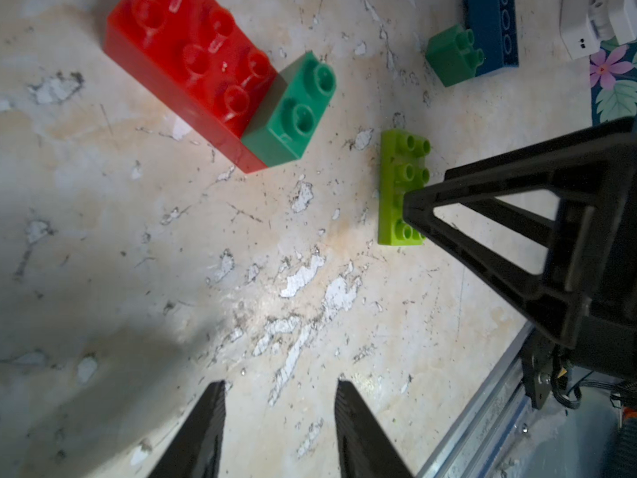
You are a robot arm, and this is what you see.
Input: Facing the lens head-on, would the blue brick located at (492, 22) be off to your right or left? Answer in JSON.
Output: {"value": "left"}
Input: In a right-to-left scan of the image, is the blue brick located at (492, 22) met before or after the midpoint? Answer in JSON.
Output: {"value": "before"}
